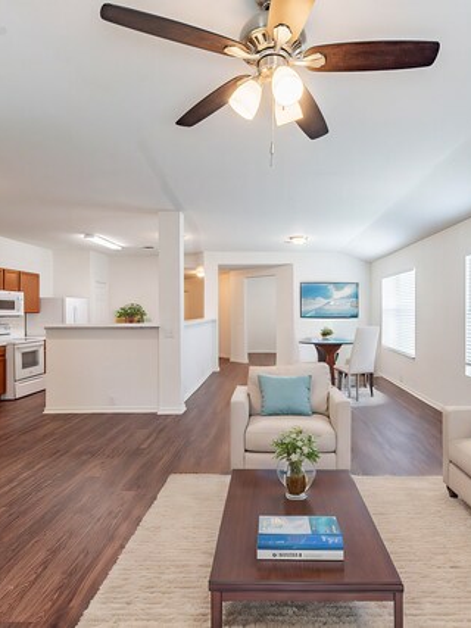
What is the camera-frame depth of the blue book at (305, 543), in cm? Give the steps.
Edges: (257, 542), (343, 542)
Physical span across the view ≈ 34.3 cm
Span in the image = 343 - 257 = 86 px
Focal length ≈ 440 px
Distance = focal length · physical span / span in the image = 440 · 34.3 / 86 = 175.5 cm
